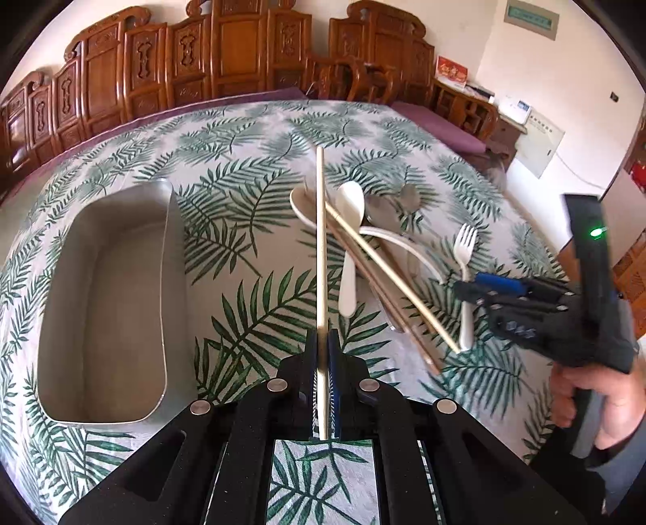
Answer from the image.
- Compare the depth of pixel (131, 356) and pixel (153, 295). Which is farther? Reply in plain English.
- Looks like pixel (153, 295).
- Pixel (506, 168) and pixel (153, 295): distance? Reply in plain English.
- They're about 2.024 m apart.
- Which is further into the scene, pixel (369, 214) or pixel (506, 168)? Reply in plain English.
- Pixel (506, 168) sits farther back.
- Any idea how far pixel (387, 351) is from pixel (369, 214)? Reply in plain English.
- approx 0.141 m
